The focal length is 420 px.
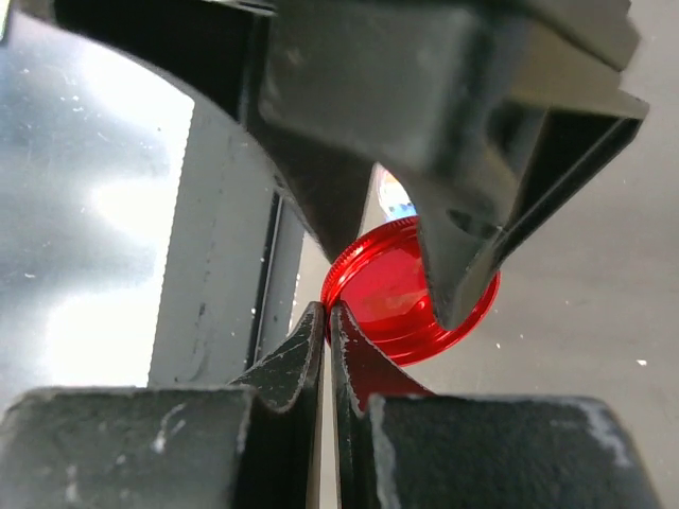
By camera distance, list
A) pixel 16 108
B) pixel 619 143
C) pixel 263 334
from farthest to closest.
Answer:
pixel 16 108, pixel 263 334, pixel 619 143

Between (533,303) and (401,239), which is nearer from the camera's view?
(401,239)

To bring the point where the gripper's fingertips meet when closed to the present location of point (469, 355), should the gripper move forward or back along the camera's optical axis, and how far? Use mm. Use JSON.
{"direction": "forward", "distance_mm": 214}

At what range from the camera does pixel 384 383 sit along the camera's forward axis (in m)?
0.081

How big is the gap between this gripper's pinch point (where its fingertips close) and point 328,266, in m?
0.257

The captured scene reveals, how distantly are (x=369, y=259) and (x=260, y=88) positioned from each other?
2.34 inches

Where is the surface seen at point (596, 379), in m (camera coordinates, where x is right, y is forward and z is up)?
(0.209, 0.333, -0.098)

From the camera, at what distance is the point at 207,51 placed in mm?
90

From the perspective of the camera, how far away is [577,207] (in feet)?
1.137

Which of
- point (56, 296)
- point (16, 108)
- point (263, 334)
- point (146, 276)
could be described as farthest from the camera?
point (16, 108)

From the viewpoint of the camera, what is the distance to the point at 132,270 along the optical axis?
0.471 m

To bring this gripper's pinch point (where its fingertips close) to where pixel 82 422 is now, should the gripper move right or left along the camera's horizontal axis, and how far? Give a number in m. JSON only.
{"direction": "left", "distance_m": 0.017}

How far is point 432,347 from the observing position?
0.164m

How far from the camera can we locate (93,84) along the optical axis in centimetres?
50.7

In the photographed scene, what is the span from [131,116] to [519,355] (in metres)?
0.491

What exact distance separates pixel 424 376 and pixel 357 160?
27.7 cm

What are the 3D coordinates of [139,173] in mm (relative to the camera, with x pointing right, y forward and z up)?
(-231, 477, 98)

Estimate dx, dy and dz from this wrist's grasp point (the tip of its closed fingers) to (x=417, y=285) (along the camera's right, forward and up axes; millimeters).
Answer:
(32, 4, 10)

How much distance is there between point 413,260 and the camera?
0.143 meters

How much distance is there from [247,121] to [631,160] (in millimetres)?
354

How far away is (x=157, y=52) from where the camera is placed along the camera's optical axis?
0.083 m

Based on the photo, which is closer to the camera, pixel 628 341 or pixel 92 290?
pixel 628 341

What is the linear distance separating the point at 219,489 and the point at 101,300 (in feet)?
1.725

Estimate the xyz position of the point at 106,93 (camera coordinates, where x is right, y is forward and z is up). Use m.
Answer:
(-0.283, 0.500, 0.200)

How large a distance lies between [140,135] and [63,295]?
8.42 inches

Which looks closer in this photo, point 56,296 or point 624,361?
point 624,361

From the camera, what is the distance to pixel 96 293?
48.3 centimetres
